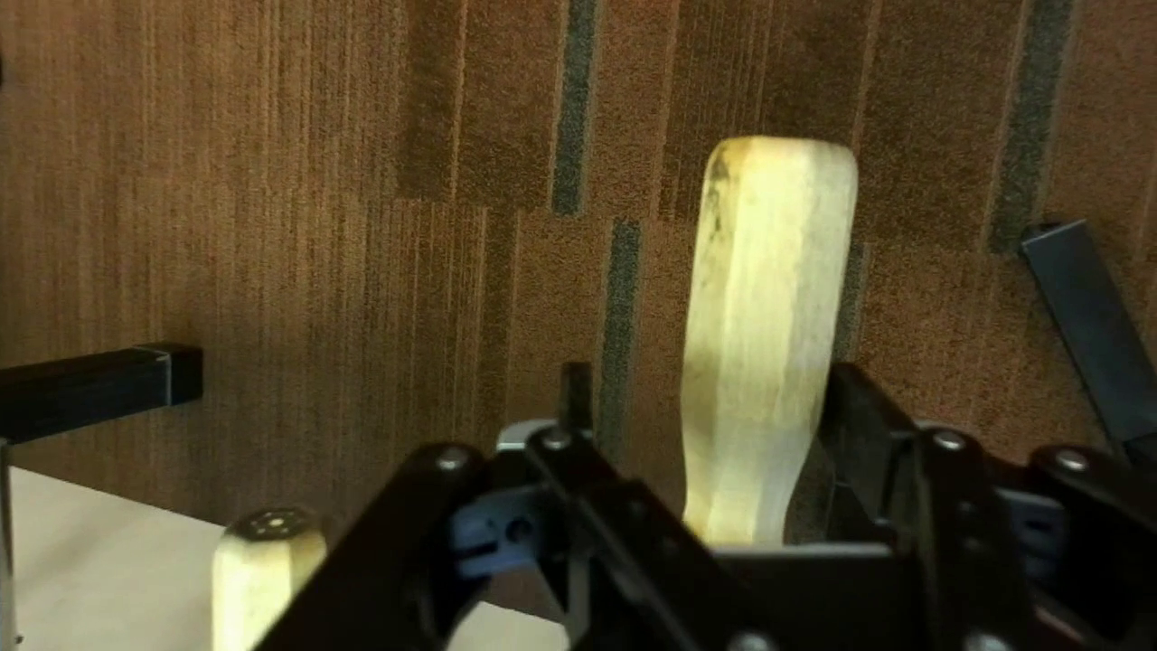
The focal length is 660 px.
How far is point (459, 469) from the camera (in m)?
0.11
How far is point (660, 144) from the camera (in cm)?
99.5
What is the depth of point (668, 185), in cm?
99.9
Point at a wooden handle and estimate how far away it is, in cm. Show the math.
Pixel: (777, 206)
Edge pixels: (686, 333), (830, 351)
Size in the image = sqrt((830 - 686)**2 + (351 - 333)**2) = 145 px
Actual size ~ 3.4 cm
Depth = focal length * actual size / size in the image = 660 * 3.4 / 145 = 15.5 cm
